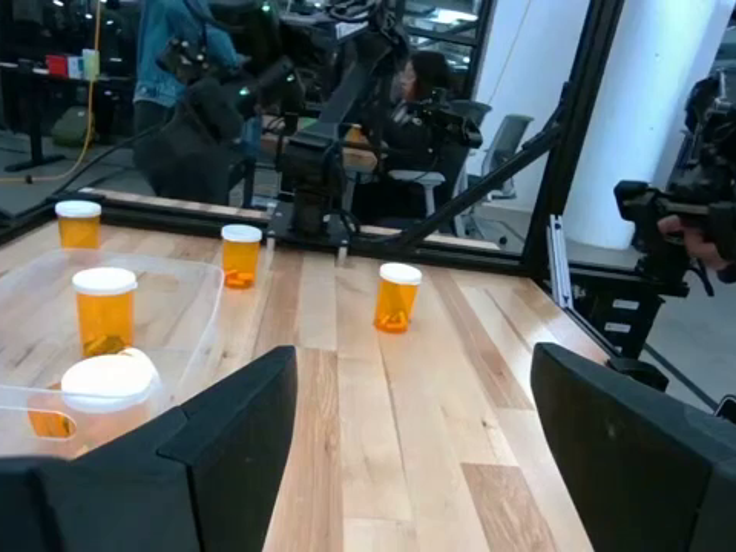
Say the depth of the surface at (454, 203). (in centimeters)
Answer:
75.2
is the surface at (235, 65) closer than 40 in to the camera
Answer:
Yes
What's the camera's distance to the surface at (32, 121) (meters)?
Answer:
3.509
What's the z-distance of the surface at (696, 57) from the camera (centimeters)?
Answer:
311.4
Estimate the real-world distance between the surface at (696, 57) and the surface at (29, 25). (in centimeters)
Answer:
446.2
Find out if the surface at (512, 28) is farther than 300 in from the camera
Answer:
No
